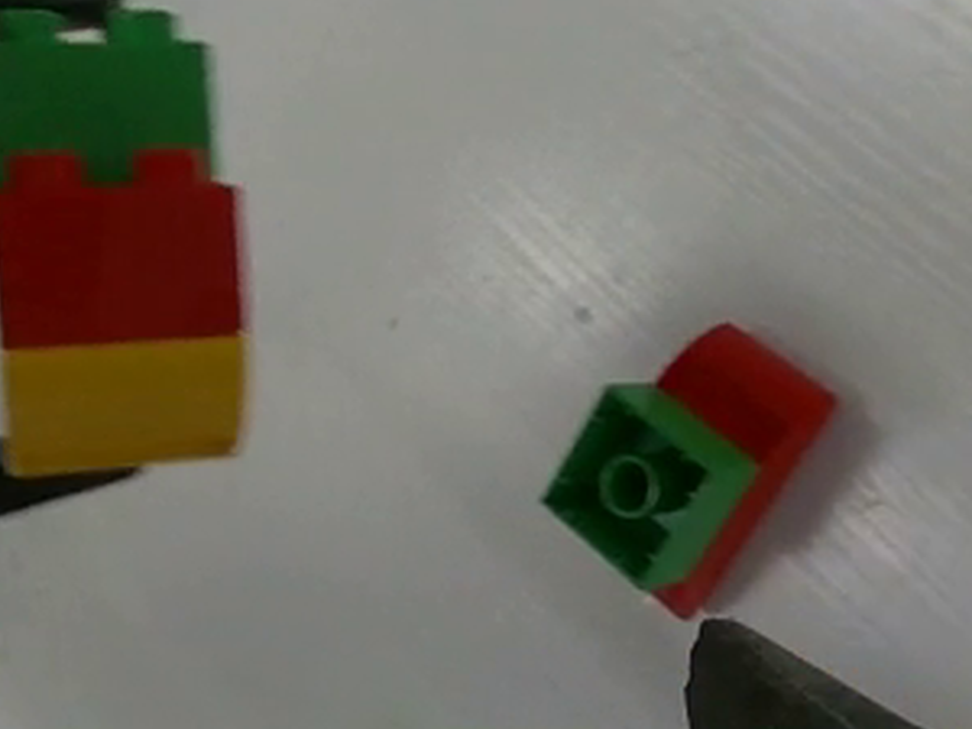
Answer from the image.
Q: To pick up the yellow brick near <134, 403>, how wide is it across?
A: 1.6 centimeters.
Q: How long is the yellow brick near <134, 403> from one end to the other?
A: 2.9 centimeters.
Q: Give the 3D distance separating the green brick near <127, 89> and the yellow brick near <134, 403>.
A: 4.3 centimeters.
